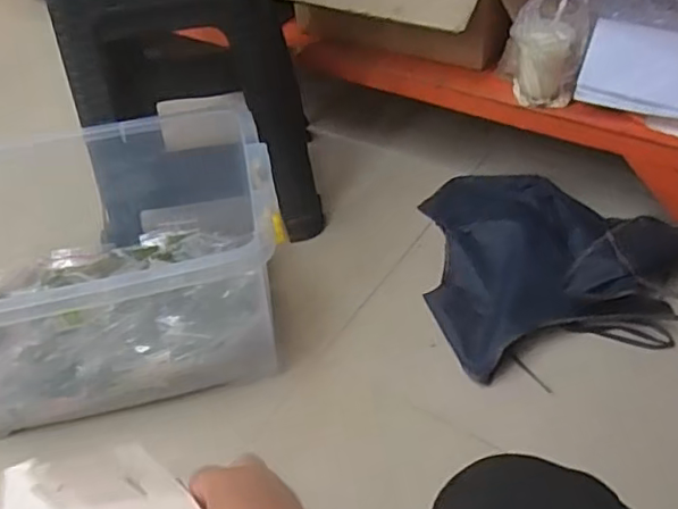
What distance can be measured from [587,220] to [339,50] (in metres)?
0.620

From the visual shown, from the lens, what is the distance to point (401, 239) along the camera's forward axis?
1190 mm

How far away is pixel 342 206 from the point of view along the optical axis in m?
1.288

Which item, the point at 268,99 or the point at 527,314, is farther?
the point at 268,99

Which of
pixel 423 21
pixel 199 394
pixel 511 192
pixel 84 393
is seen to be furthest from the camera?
pixel 511 192

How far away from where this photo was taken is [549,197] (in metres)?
1.168

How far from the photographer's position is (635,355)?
3.146 ft

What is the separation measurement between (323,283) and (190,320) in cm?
26.1

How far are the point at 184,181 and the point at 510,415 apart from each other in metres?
0.667

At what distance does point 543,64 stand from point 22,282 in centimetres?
89.3

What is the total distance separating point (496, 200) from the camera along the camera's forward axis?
123.8 cm

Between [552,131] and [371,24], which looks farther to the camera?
[371,24]

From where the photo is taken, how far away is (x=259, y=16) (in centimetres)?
112.5

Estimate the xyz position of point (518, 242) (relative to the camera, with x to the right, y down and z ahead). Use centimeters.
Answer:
(30.0, -2.0, 109.6)

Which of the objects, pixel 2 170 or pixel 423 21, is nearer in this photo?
pixel 423 21

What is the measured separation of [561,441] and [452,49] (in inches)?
28.25

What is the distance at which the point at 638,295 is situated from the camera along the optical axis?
0.947 m

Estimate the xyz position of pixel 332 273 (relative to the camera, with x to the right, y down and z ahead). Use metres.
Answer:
(-0.011, 0.032, 1.152)

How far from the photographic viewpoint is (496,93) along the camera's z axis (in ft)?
3.925

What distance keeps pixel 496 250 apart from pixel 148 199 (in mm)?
599

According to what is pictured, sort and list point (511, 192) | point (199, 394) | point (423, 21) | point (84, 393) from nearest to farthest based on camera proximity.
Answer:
point (84, 393) → point (199, 394) → point (423, 21) → point (511, 192)

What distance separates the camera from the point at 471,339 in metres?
0.984

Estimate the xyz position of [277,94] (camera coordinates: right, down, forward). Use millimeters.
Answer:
(-106, -279, 1164)
